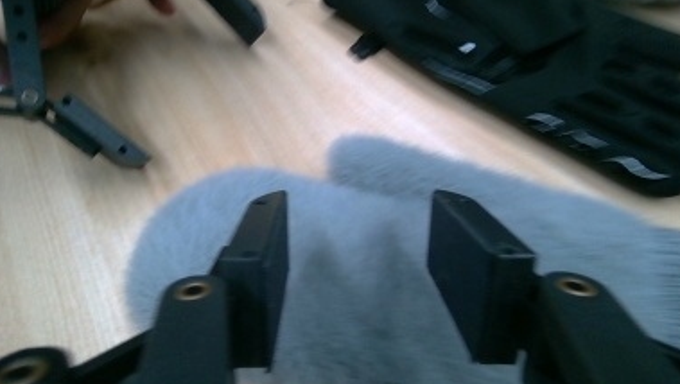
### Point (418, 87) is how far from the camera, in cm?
19.9 centimeters

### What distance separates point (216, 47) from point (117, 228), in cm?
11.9 centimeters

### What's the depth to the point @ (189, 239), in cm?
15.7 centimeters

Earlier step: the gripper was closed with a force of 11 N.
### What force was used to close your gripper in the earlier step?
11 N

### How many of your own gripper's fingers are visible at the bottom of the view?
Two

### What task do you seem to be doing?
Picking up or handling soft fabric

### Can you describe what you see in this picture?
Two dark gripper fingers are over soft, fuzzy blue-grey fabric on a light wood surface, with a black bag-like item and part of a black metal stand behind.

